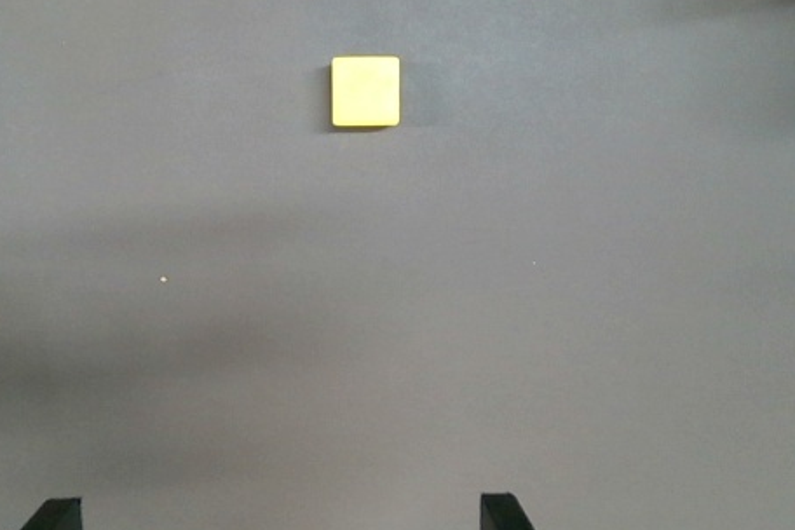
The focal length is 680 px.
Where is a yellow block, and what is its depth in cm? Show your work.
Pixel: (363, 81)
Edges: (366, 56), (366, 126)
Span in pixels = 126 - 56 = 70 px
Physical span ≈ 5.1 cm
Depth = focal length × physical span / span in pixels = 680 × 5.1 / 70 = 49.5 cm
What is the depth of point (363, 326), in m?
0.575
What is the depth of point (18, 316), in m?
0.577
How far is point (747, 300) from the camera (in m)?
0.566
